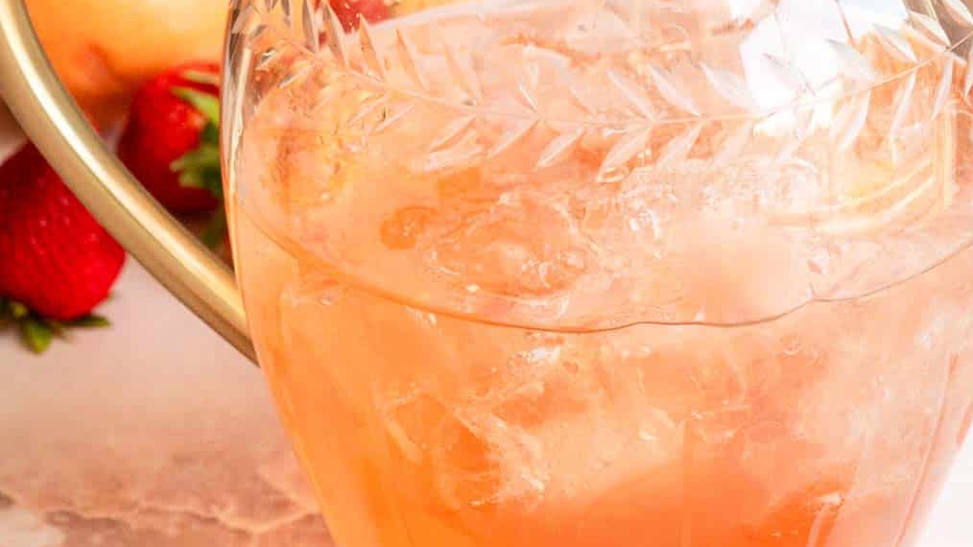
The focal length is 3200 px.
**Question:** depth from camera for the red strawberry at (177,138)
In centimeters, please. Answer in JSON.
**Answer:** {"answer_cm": 80.9}

